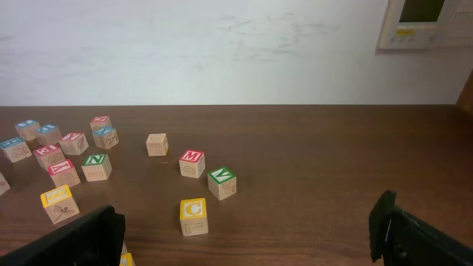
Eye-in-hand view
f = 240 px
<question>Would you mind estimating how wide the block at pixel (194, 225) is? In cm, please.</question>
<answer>3.0 centimeters</answer>
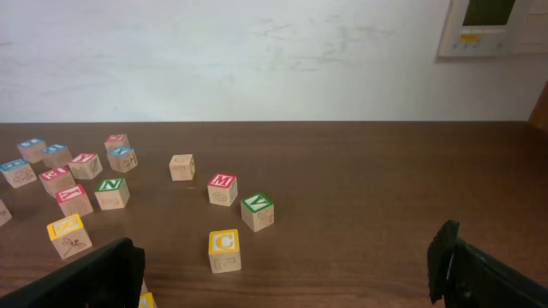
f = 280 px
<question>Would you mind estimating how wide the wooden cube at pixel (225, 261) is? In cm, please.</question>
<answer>3.0 centimeters</answer>
